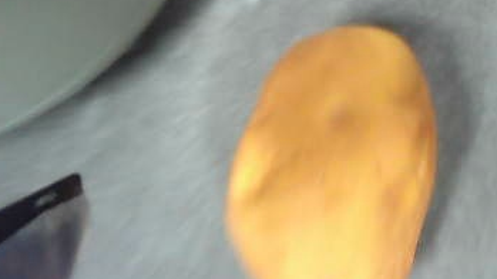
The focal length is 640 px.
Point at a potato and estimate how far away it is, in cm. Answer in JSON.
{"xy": [332, 180], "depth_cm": 17.8}
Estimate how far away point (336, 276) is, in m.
0.173
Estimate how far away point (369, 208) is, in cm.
17.6
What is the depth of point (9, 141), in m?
0.268
